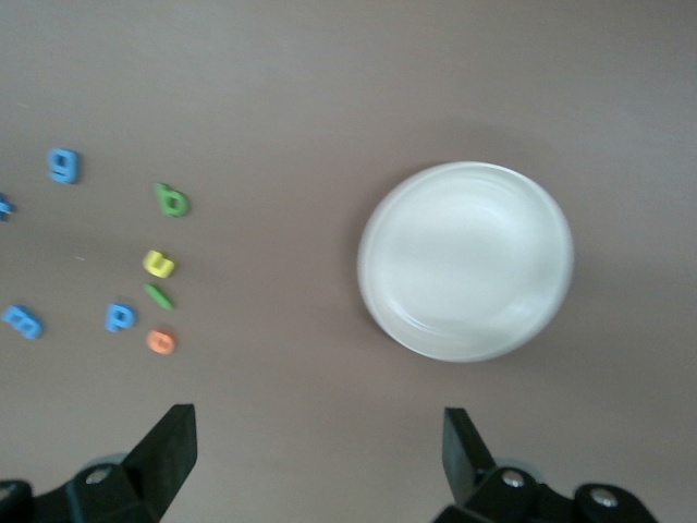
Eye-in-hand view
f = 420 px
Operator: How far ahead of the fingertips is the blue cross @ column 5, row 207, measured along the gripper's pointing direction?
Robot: 278 millimeters
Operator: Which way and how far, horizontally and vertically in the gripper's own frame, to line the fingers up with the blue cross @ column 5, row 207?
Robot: 340 millimeters to the left and 86 millimeters up
